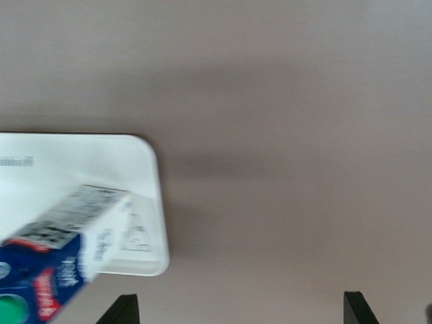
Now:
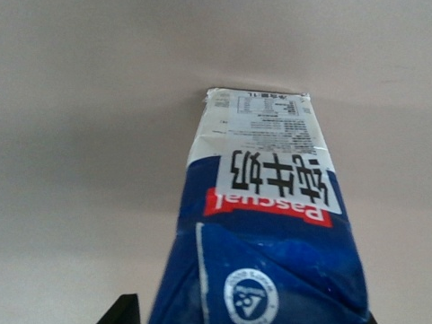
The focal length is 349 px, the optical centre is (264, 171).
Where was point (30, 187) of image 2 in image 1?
[328, 206]
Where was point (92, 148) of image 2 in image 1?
[377, 180]
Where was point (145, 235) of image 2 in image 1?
[394, 242]
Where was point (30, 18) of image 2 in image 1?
[365, 106]
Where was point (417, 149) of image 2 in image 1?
out of view
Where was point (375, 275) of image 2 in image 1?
out of view
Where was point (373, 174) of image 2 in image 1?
out of view
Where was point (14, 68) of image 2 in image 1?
[347, 133]
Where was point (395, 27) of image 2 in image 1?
out of view
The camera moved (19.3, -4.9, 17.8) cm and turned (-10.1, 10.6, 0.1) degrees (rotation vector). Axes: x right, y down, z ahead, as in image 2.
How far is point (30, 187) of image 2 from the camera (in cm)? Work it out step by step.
In image 1: (328, 206)
Lens distortion: small
Without the rotation = (328, 206) rotated by (10.1, -10.6, -0.1) degrees = (263, 144)
Shift in x = 263 - 30 = 233 px
Pixels from centre = 263 - 264 = -1 px
Depth = (focal length * move right - pixels from centre * move ahead) / shift = (349 * 19.3 - (-1) * 17.8) / 233 = (6735.7 - (-17.8)) / 233 = 6753.5 / 233 = 29.0 cm
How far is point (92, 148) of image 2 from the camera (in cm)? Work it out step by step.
In image 1: (377, 180)
Lens distortion: small
Without the rotation = (377, 180) rotated by (10.1, -10.6, -0.1) degrees = (310, 119)
Shift in x = 310 - 92 = 218 px
Pixels from centre = 310 - 264 = 46 px
Depth = (focal length * move right - pixels from centre * move ahead) / shift = (349 * 19.3 - 46 * 17.8) / 218 = (6735.7 - 818.8) / 218 = 5916.9 / 218 = 27.1 cm
